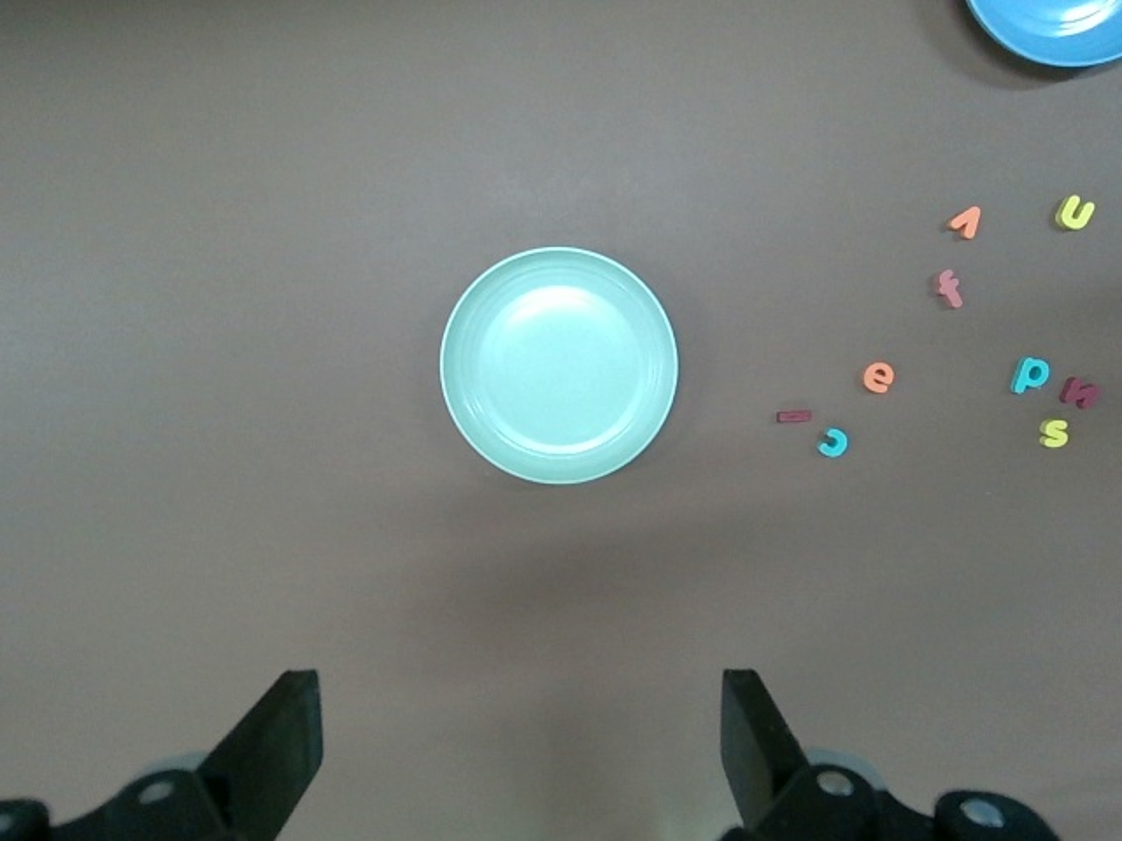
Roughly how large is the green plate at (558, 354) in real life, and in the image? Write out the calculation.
Real span ≈ 19.7 cm
Edges: (440, 365), (677, 365)
Span in the image = 677 - 440 = 237 px
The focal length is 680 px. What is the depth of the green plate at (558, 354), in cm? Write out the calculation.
Distance from the camera = focal length · real span / span in the image = 680 · 19.7 / 237 = 56.5 cm
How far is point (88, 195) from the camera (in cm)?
57.0
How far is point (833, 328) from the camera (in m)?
0.58
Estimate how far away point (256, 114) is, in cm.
55.7
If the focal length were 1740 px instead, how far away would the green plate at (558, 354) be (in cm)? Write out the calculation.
Distance from the camera = focal length · real span / span in the image = 1740 · 19.7 / 237 = 144.6 cm
